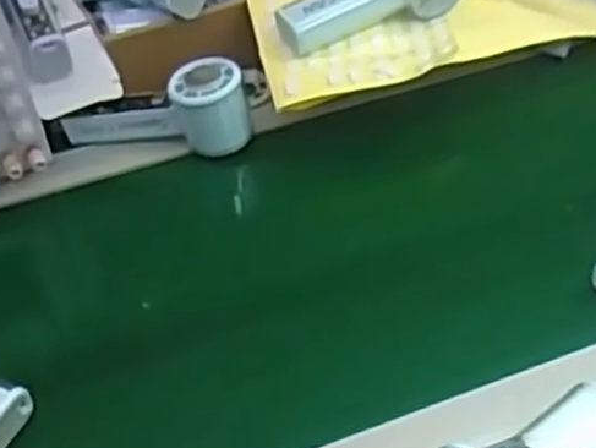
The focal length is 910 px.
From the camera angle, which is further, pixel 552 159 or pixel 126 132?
pixel 552 159

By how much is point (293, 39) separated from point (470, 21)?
0.586 ft

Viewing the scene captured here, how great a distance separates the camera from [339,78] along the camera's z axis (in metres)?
0.699

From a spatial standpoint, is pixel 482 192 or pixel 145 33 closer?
pixel 145 33

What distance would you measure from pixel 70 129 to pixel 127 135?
0.053 metres

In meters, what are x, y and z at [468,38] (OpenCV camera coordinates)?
(0.146, -0.160, 0.774)

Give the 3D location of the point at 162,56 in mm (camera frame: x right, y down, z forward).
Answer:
(-113, -140, 763)

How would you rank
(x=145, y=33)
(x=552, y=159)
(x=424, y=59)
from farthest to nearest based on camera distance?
(x=552, y=159) > (x=145, y=33) > (x=424, y=59)

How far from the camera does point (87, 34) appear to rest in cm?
76.7

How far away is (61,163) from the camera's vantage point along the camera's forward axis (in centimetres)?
74.2

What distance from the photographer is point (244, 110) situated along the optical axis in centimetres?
74.0

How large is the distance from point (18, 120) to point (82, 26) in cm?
12.5

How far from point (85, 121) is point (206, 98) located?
0.116 meters

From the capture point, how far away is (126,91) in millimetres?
739

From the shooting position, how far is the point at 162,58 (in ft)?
2.500

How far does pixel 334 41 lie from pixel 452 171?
0.809ft

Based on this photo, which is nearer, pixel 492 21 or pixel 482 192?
pixel 492 21

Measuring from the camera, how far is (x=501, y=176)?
0.906 m

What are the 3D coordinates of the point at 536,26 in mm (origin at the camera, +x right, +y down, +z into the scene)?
(213, -177, 800)

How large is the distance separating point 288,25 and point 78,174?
20.7 cm

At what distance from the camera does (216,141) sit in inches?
29.02

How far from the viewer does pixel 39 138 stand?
722mm

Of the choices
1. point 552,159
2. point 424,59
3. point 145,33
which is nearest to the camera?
point 424,59
